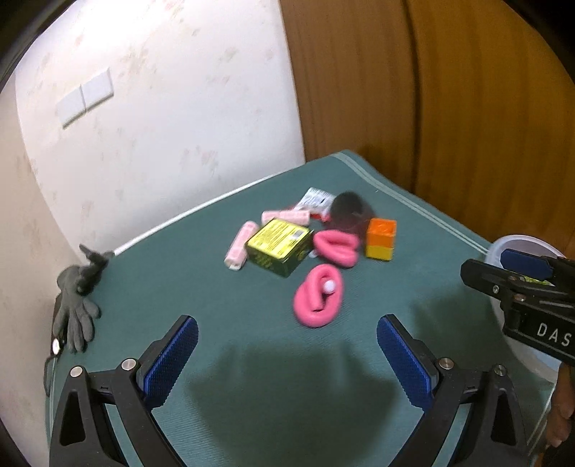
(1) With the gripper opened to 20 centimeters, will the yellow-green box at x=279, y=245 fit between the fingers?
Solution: Yes.
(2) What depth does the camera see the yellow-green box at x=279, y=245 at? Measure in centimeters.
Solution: 26
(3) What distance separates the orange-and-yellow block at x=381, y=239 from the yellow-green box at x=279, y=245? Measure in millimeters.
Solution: 118
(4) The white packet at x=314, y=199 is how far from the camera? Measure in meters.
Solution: 0.32
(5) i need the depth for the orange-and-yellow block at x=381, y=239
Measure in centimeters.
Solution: 23
